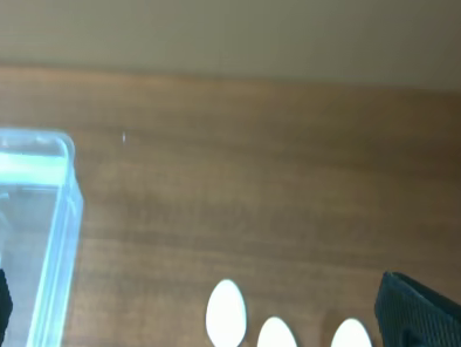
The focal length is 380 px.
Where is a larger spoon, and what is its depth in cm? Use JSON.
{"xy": [225, 310], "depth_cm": 35.9}
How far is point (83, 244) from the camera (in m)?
0.390
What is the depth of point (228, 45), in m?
0.480
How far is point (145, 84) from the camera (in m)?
0.512
